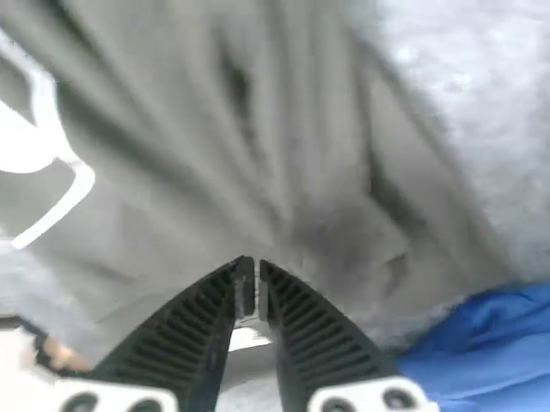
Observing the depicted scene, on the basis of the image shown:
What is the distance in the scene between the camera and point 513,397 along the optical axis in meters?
0.149

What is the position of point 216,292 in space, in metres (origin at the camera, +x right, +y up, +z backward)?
(-0.016, -0.026, -0.112)

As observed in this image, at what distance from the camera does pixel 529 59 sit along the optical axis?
0.128 m

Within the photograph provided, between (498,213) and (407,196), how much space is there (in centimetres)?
4.2

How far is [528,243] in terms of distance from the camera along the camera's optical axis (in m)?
0.162

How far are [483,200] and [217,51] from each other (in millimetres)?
115

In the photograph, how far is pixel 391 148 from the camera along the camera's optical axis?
0.141 metres

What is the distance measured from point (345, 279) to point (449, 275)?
4.7 centimetres

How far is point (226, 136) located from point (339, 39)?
48 millimetres

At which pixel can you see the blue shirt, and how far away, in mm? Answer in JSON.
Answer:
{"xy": [481, 344], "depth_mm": 151}

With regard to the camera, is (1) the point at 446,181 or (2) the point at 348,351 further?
(1) the point at 446,181

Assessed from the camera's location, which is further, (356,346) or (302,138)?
(302,138)

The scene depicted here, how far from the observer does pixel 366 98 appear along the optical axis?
0.442 ft

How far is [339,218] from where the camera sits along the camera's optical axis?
149 mm

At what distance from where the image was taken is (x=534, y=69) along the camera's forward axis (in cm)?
12.9

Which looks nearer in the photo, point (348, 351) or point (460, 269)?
point (348, 351)

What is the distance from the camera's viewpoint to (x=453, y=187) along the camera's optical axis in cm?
15.1

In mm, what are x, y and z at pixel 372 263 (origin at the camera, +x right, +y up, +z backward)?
(41, -25, -158)
